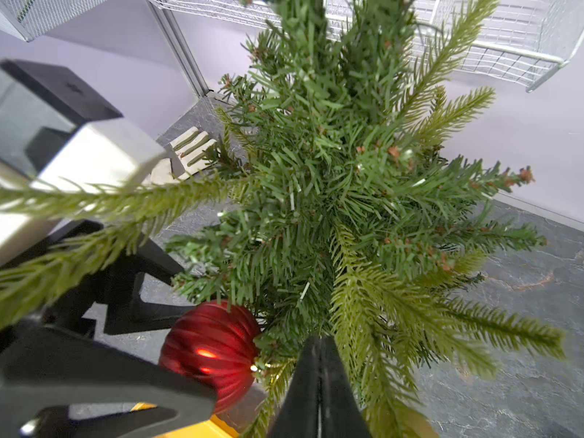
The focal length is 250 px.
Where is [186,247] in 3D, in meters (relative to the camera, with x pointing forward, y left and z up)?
(0.093, 0.037, -0.009)

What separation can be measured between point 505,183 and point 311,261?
0.378ft

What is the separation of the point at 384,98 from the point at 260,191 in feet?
0.218

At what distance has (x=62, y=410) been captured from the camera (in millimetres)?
109

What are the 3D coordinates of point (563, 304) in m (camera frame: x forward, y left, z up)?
(0.339, -0.419, -0.123)

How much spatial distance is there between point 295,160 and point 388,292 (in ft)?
0.269

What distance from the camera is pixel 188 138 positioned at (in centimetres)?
65.4

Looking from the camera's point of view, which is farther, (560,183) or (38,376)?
(560,183)

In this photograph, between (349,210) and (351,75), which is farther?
(349,210)

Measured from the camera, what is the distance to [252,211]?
0.105 meters

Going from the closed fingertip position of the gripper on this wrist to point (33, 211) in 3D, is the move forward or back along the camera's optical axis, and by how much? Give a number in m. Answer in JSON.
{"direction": "back", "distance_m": 0.025}

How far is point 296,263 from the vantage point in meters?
0.161

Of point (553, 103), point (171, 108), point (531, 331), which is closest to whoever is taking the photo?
point (531, 331)

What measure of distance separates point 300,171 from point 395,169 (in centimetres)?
4.7

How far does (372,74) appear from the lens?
9.8 cm

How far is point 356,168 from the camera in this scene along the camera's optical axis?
0.121 meters

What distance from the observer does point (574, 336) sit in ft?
1.049

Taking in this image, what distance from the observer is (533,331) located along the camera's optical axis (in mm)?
111

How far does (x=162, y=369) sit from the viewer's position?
12.1cm

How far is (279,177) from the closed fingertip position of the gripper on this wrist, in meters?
0.072

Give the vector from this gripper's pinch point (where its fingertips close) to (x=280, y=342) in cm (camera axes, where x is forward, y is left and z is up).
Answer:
(4.9, 1.6, -1.8)

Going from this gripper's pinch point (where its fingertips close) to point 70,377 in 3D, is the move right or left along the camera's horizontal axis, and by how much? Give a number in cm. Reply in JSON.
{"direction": "left", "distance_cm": 9.2}

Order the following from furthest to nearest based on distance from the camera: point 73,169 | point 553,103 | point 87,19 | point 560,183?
point 87,19 → point 560,183 → point 553,103 → point 73,169

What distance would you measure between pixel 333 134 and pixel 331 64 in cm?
3.0

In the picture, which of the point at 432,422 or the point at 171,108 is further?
the point at 171,108

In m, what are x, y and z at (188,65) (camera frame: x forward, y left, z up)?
(0.703, 0.283, 0.399)
